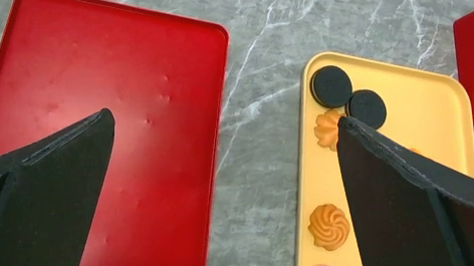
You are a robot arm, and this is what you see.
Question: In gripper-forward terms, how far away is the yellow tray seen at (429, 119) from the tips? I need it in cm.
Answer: Close to 17cm.

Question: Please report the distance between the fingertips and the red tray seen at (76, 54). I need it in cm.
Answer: roughly 26cm

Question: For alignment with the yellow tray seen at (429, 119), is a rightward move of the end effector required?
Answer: yep

